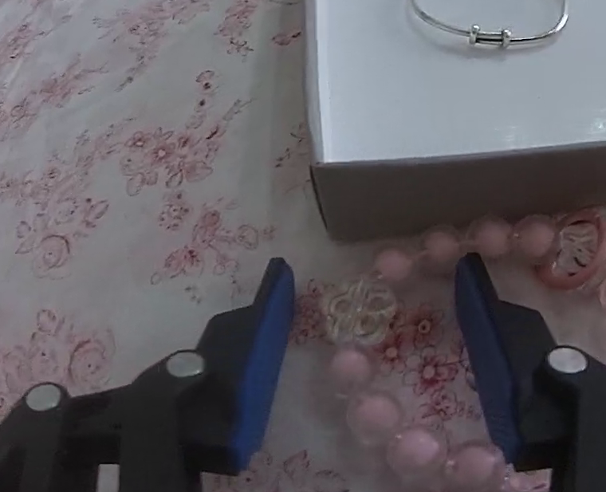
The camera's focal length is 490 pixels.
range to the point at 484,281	103 mm
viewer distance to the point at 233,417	77 mm
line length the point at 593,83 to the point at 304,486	162 mm
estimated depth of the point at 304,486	109 mm
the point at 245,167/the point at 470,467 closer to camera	the point at 470,467
